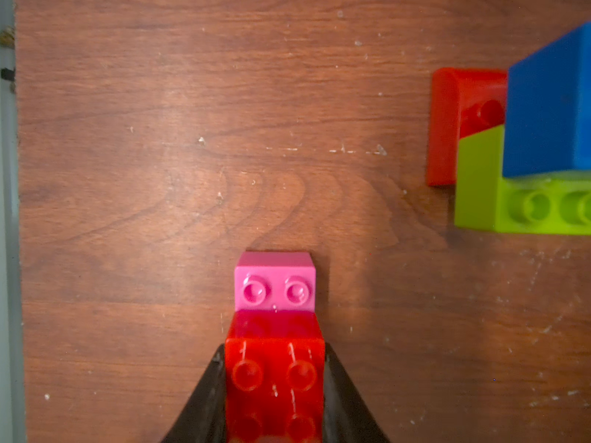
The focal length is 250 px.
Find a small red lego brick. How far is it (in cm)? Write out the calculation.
Pixel: (274, 345)
Edges: (226, 376), (323, 376)
Size in the image = 323 - 226 = 97 px
Real size ≈ 3.0 cm
Depth = focal length · real size / size in the image = 250 · 3.0 / 97 = 7.7 cm
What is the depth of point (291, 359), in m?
0.078
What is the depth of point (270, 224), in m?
0.115
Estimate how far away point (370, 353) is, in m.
0.120
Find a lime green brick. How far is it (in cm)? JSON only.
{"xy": [550, 203], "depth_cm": 7.1}
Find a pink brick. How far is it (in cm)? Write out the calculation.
Pixel: (274, 277)
Edges: (234, 280), (315, 282)
Size in the image = √((315 - 234)² + (282 - 280)²) = 81 px
Real size ≈ 3.0 cm
Depth = focal length · real size / size in the image = 250 · 3.0 / 81 = 9.3 cm
